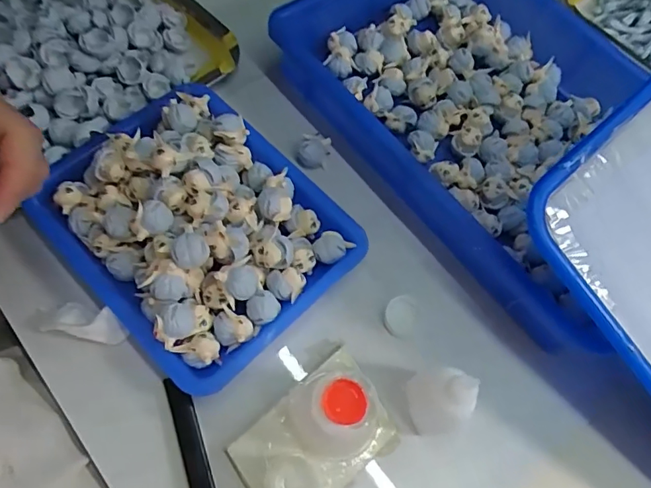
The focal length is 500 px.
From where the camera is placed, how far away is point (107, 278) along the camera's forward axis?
0.362 metres

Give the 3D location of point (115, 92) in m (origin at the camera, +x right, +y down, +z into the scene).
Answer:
(-0.172, -0.124, 0.410)

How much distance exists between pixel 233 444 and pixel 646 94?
35.3 centimetres

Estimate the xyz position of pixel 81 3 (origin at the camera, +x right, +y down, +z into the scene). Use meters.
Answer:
(-0.208, -0.205, 0.427)

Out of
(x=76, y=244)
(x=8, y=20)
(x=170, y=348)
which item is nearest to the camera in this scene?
(x=170, y=348)

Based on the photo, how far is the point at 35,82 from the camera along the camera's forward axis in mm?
386

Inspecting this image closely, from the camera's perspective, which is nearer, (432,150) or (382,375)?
(382,375)

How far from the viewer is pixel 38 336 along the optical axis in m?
0.348

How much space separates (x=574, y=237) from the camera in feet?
1.024

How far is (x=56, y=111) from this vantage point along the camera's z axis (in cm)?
38.7

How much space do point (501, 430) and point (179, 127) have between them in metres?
0.328

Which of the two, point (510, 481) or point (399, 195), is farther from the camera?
point (399, 195)

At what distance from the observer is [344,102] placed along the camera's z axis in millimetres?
396

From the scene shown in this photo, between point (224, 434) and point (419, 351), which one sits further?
point (419, 351)

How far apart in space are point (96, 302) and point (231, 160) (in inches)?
5.56

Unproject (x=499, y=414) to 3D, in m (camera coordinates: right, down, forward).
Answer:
(0.126, 0.124, 0.364)

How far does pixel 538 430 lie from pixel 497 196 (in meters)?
0.183

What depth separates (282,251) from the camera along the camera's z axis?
354mm

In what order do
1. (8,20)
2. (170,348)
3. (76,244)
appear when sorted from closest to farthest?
(170,348) → (76,244) → (8,20)

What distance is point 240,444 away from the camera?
33.0cm

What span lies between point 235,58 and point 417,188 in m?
0.199

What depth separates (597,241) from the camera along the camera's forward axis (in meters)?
0.321
